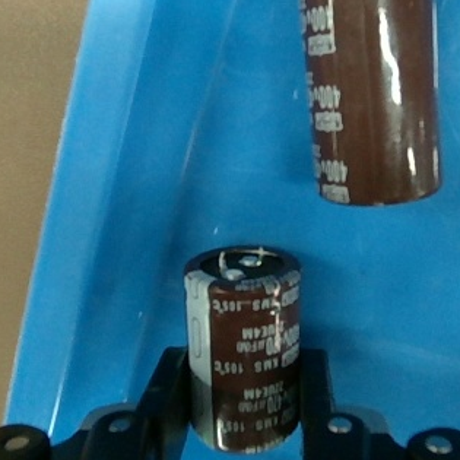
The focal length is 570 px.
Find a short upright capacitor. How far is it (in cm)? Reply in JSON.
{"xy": [244, 333], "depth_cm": 13.3}
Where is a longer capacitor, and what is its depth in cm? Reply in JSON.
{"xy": [376, 48], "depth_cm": 11.4}
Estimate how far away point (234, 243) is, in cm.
15.8
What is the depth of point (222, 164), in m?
0.15
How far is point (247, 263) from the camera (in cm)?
14.6
